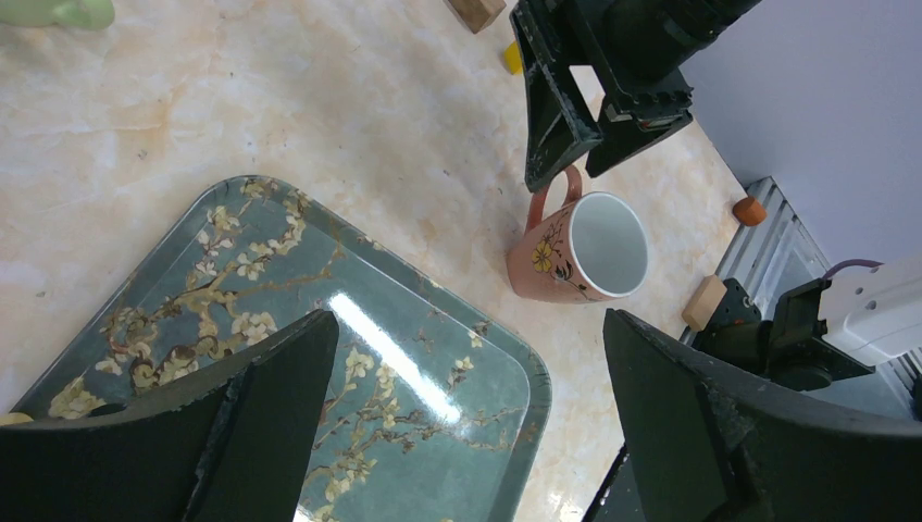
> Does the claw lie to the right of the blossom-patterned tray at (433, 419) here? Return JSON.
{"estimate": true}
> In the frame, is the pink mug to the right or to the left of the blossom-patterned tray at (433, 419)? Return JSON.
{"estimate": "right"}
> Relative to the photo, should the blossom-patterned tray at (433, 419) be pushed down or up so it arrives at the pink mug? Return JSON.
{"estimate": "up"}
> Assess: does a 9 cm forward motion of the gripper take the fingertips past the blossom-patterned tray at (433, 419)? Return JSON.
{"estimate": true}
